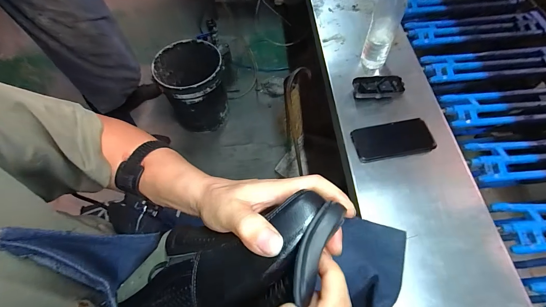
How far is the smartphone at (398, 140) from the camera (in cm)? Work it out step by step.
Edge pixels: (354, 147), (431, 133)
Real span across the view ≈ 16.3 cm
Span in pixels = √((431 − 354)² + (147 − 133)²) = 78 px
Focal length ≈ 280 px
Depth = focal length × real span / span in pixels = 280 × 16.3 / 78 = 58.5 cm
